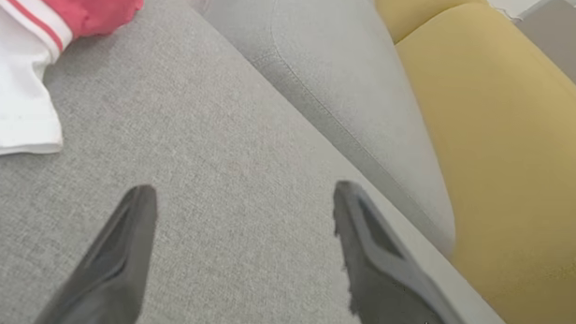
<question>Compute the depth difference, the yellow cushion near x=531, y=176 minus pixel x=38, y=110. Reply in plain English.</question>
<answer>The depth of the yellow cushion near x=531, y=176 exceeds that of pixel x=38, y=110 by 76.3 cm.</answer>
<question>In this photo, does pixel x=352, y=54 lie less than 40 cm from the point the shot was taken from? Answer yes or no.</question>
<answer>No.</answer>
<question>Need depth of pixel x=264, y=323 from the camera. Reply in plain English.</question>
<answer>The camera sees pixel x=264, y=323 at a depth of 24.2 cm.</answer>
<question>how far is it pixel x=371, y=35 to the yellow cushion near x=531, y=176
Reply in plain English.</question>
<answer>A string stretched from pixel x=371, y=35 to the yellow cushion near x=531, y=176 would measure 47.4 cm.</answer>
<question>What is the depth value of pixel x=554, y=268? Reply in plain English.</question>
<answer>Pixel x=554, y=268 has a depth from the camera of 81.5 cm.</answer>
